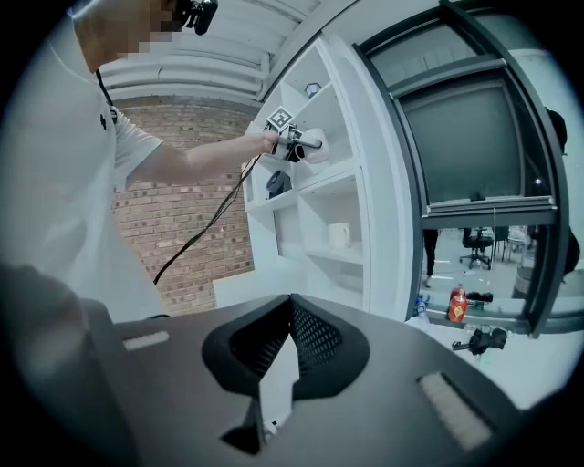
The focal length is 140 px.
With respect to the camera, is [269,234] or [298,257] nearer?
[298,257]

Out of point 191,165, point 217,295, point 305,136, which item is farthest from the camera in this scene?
point 217,295

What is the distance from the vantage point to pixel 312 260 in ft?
1.905

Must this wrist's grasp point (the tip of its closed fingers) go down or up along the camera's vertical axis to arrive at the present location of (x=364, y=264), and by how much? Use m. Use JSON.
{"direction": "down", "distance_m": 0.039}

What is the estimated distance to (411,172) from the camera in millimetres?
590

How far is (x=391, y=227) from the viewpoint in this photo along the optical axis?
1.321 ft

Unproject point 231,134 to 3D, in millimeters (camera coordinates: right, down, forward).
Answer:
(-608, -955, 1145)

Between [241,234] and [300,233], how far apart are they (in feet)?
1.886

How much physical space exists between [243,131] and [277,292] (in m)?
1.518

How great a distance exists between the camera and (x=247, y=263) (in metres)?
1.257

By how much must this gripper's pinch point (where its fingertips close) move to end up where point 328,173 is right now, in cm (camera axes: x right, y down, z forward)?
(11.9, -23.2, 30.4)

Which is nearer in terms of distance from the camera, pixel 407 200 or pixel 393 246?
pixel 393 246

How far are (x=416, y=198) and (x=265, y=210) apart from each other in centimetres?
104.4

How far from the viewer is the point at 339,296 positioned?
0.590m

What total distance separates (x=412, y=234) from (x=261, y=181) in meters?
0.992

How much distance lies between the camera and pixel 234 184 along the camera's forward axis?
3.902 feet

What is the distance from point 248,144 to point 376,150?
1.292 feet

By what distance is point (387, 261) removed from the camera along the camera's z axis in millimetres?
376

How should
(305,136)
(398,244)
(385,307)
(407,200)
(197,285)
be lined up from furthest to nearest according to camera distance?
(197,285)
(407,200)
(398,244)
(385,307)
(305,136)

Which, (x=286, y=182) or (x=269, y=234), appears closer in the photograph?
(x=286, y=182)

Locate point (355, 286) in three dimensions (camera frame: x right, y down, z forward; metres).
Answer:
(0.313, 0.281, 0.623)

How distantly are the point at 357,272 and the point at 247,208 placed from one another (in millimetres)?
903

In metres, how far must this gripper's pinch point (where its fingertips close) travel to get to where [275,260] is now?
1.183

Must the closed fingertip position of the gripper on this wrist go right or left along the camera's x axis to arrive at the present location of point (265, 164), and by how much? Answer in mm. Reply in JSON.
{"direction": "left", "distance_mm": 179}

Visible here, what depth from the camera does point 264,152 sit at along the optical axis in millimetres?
409

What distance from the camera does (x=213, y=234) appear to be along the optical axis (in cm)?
108.4

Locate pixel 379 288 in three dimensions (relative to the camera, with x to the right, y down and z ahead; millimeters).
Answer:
(250, 169, 343)
